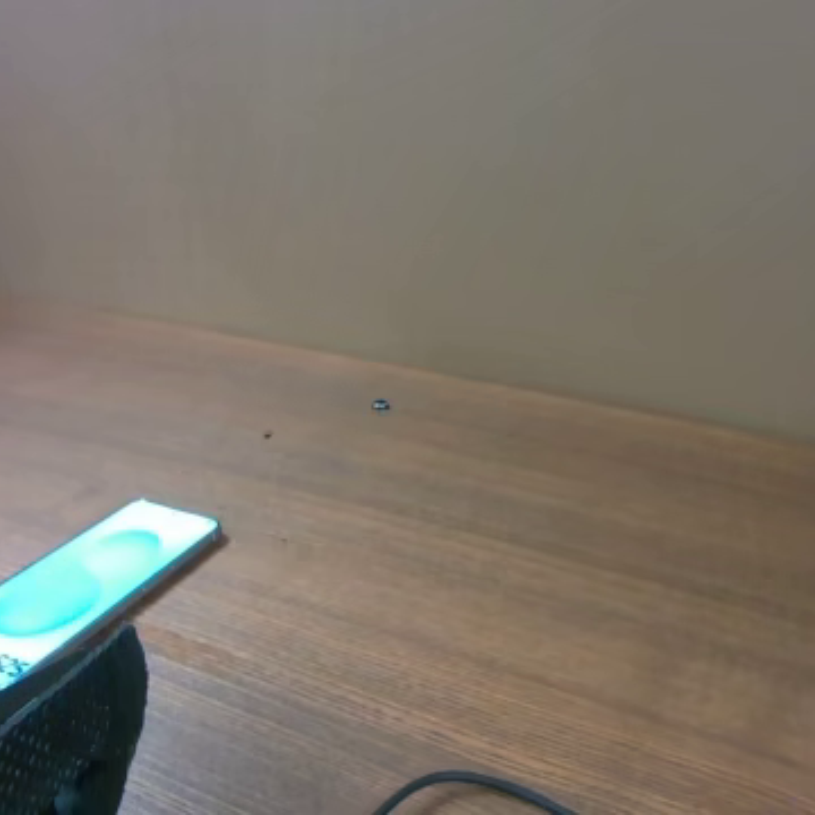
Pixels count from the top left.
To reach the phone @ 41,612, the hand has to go left.
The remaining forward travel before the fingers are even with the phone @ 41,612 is 8.3 inches.
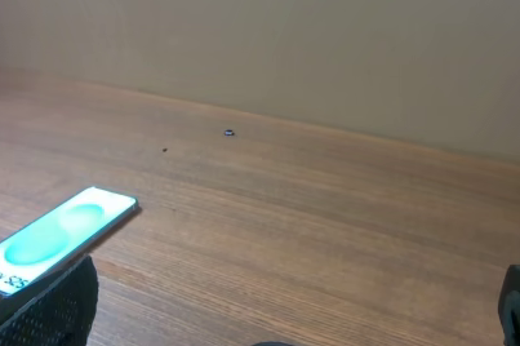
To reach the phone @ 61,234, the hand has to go left.
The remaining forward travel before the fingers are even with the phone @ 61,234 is 9.2 inches.
